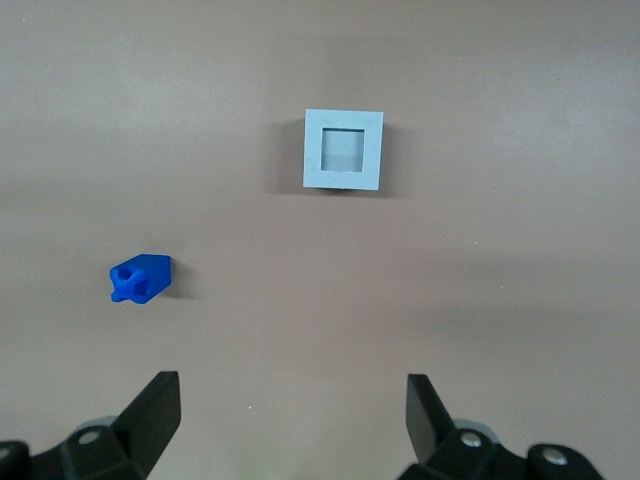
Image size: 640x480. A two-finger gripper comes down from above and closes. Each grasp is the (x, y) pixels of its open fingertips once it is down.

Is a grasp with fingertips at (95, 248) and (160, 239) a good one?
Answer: No

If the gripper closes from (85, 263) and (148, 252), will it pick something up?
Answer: No

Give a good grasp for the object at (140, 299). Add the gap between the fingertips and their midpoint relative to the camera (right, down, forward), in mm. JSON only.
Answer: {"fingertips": [[113, 262], [155, 302]], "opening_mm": 76, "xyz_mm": [-252, 56, 510]}

